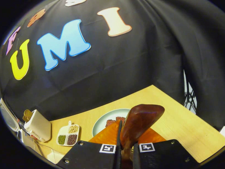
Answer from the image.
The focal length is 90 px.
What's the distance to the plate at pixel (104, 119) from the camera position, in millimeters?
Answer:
360
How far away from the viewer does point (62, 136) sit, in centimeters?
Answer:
31.7
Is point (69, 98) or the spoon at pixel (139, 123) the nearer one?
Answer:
spoon at pixel (139, 123)
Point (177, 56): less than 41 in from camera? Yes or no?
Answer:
yes
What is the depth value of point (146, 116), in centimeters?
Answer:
6.0
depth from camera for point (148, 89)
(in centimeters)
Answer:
47.6
